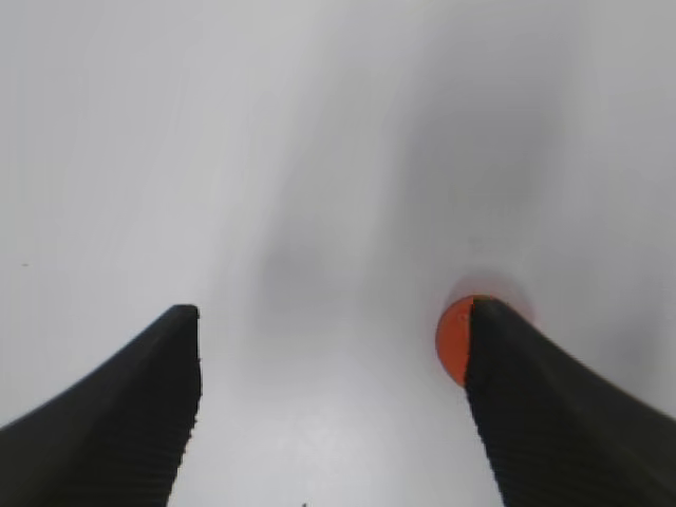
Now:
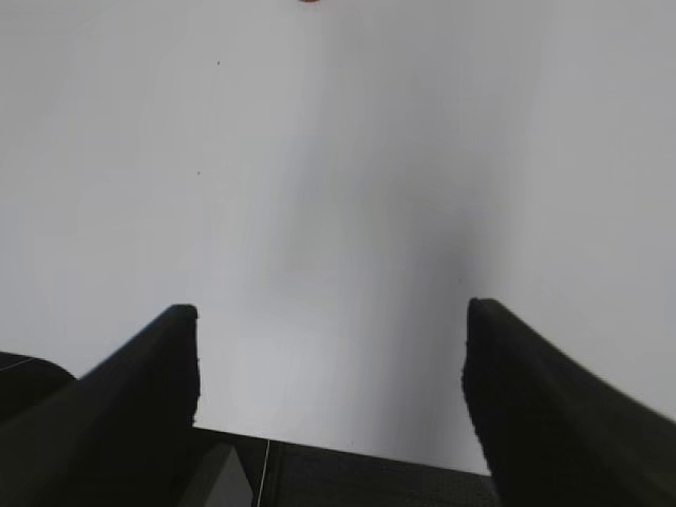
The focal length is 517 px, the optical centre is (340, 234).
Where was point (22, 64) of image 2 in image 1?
out of view
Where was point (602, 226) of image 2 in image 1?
out of view
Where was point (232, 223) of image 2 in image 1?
out of view
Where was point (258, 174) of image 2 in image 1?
out of view
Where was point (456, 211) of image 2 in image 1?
out of view
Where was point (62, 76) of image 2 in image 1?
out of view
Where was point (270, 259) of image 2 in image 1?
out of view
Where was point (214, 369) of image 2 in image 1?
out of view
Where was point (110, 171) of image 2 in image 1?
out of view
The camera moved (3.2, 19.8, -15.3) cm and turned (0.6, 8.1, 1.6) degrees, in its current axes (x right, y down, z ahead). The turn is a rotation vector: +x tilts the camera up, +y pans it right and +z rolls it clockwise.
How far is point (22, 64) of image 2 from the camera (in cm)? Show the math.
In image 1: out of view, so can't triangulate
Depth by eye ≈ 31.7 cm
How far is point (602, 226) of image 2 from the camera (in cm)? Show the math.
In image 1: out of view, so can't triangulate
Depth by eye ≈ 32.8 cm
